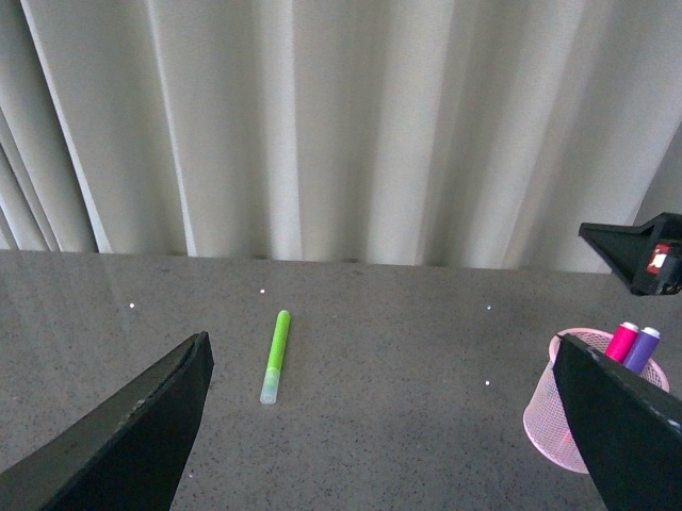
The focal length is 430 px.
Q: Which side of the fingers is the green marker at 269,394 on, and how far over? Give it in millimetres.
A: 81 left
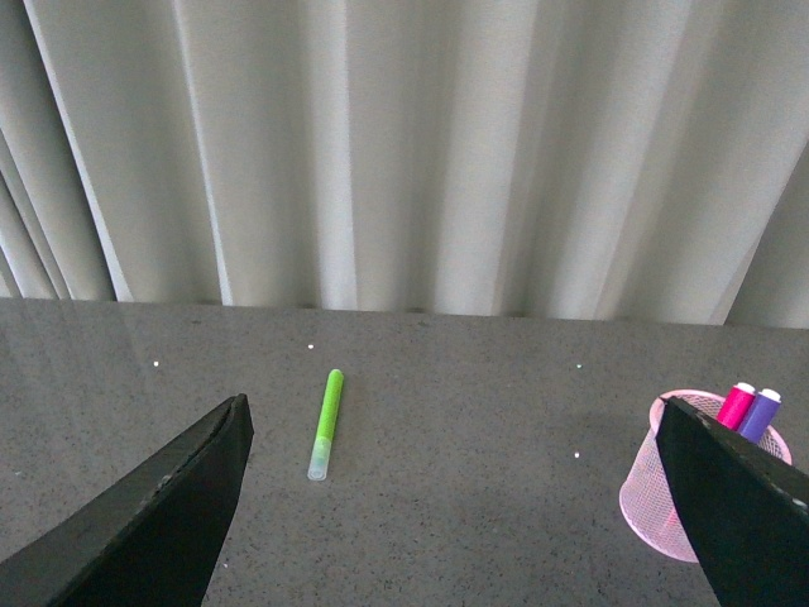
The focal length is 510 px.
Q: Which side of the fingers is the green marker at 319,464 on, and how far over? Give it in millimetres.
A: 82 left
